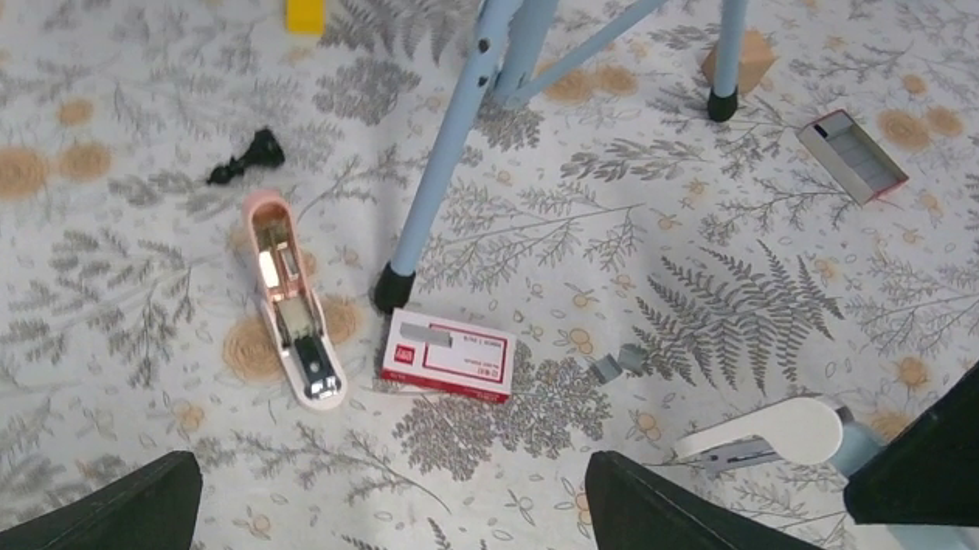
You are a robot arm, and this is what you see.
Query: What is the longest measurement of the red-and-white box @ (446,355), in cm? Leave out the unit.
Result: 6.8
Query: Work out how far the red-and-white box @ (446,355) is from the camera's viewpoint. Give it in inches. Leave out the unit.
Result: 13.8
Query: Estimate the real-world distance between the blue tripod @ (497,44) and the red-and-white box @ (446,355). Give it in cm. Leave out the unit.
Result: 14.8
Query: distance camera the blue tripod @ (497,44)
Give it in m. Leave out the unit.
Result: 0.279
